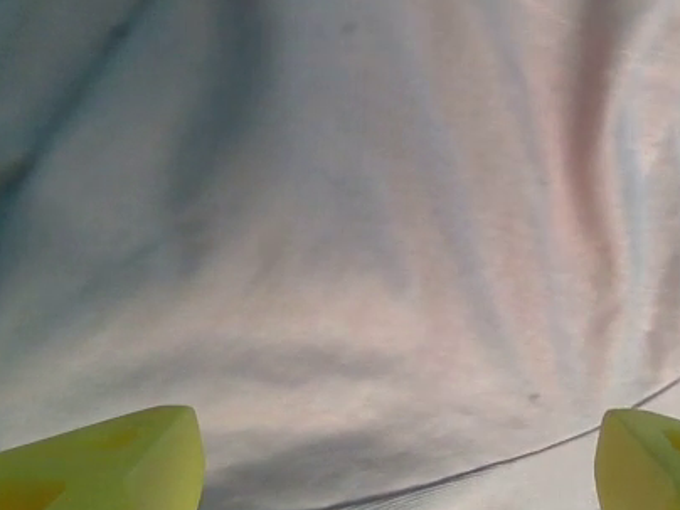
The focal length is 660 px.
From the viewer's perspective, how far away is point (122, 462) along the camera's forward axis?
0.254 feet

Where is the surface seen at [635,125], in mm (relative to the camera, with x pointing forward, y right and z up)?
(206, 97, 42)

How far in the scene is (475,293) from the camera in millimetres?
180

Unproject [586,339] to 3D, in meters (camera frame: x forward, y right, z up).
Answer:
(0.205, 0.078, -0.027)

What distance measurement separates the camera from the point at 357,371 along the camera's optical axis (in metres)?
0.166

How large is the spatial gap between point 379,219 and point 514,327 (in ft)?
0.184

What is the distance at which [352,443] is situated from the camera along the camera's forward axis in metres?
0.168

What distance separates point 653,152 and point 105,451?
19.6 cm

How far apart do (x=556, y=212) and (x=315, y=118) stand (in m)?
0.083

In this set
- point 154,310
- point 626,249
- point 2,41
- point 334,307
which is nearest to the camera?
point 2,41

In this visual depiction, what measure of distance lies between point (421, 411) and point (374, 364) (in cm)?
2.1

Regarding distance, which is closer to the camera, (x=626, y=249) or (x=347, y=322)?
(x=347, y=322)

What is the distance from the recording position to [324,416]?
163 millimetres

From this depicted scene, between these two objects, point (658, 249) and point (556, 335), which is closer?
point (556, 335)

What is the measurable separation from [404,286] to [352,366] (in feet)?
0.078

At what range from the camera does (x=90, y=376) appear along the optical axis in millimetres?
135

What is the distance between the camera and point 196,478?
0.323 ft

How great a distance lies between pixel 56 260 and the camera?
129 mm

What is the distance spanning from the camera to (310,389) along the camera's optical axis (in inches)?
6.30

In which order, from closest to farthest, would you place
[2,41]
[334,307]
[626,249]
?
[2,41], [334,307], [626,249]

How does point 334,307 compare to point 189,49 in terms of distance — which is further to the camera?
point 334,307

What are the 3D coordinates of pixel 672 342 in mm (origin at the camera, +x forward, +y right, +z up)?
(229, 119, -32)

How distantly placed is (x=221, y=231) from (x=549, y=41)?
11.1cm
